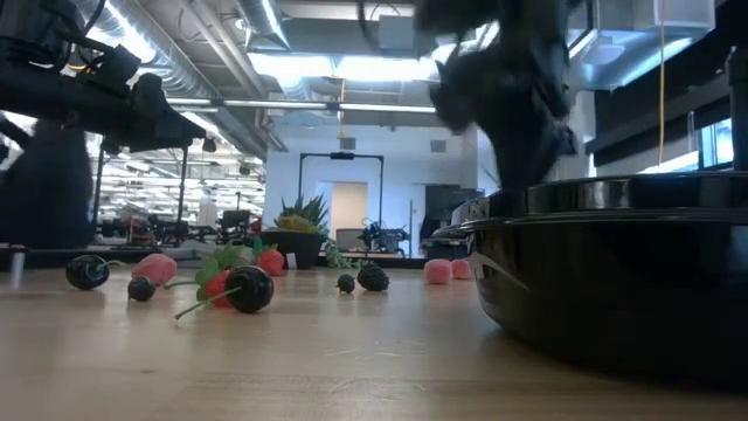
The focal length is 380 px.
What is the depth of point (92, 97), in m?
0.434
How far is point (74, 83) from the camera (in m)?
0.425
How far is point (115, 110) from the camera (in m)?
0.449
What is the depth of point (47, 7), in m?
0.407
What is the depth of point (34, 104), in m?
0.405
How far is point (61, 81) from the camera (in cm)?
41.6
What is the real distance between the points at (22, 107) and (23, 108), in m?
0.002
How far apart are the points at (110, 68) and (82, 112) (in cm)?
6.4
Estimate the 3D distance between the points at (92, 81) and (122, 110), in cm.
4.1
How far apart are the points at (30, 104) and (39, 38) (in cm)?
7.1
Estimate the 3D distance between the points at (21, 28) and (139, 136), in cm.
15.7
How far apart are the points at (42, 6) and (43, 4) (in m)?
0.003
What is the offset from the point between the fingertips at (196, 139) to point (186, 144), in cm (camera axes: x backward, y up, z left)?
-1.0, -0.5, 2.0
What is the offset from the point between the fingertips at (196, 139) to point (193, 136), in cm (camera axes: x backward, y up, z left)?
3.4, -0.2, -1.1
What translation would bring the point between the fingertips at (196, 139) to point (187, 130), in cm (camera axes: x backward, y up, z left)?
4.1, 0.5, -0.7
